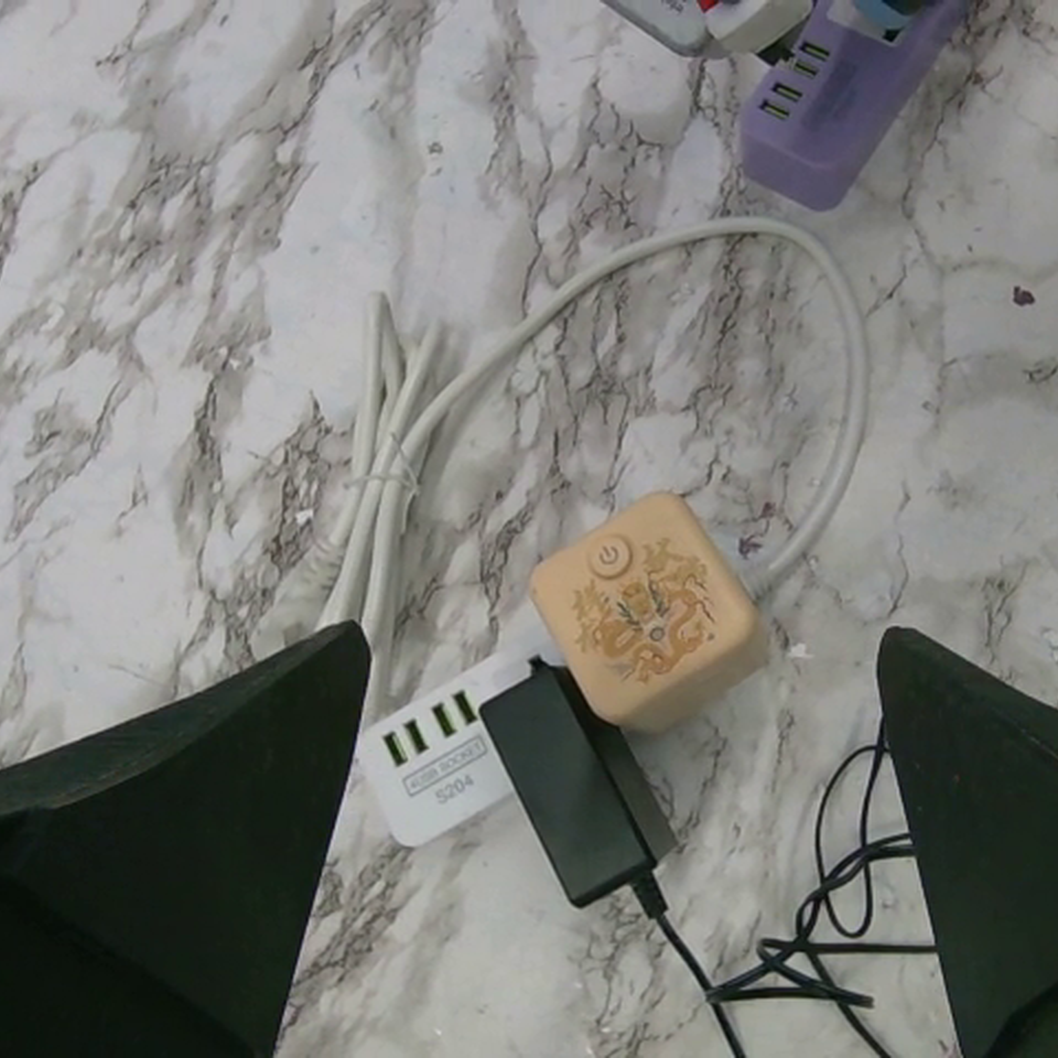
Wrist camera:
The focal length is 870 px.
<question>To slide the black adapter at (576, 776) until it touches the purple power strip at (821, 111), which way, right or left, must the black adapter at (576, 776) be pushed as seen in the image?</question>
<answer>right</answer>
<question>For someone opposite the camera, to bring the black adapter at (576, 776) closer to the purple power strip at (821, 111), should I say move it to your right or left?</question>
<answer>left</answer>
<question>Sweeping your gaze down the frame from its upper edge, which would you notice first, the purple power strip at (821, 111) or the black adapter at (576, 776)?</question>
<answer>the purple power strip</answer>
